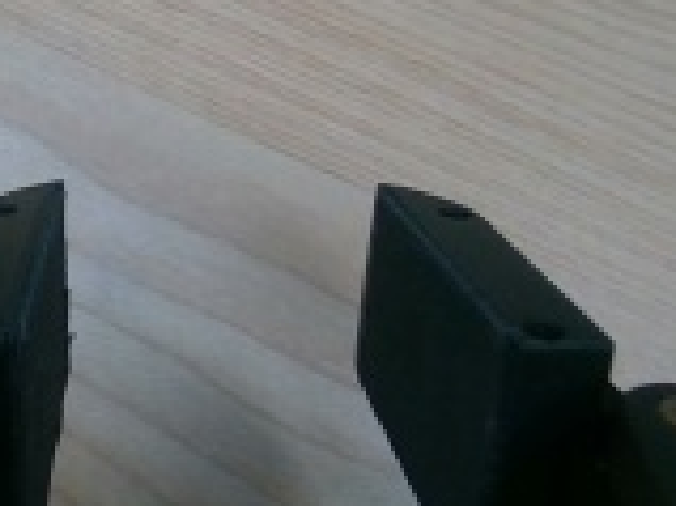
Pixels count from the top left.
> i need the depth for the point at 529,376
Options: 24 millimetres | 79 millimetres | 13 millimetres | 44 millimetres
79 millimetres
> How far into the scene is the point at 542,338, counting from the camera?
Options: 82 millimetres | 178 millimetres
82 millimetres
> need distance the point at 529,376 to the point at 457,461
12 millimetres
> Tell me if the point at 597,257 is farther away than the point at 457,461.
Options: Yes | No
Yes
> how far the point at 597,257 from the point at 2,333
Options: 406 millimetres | 104 millimetres | 205 millimetres | 53 millimetres
104 millimetres
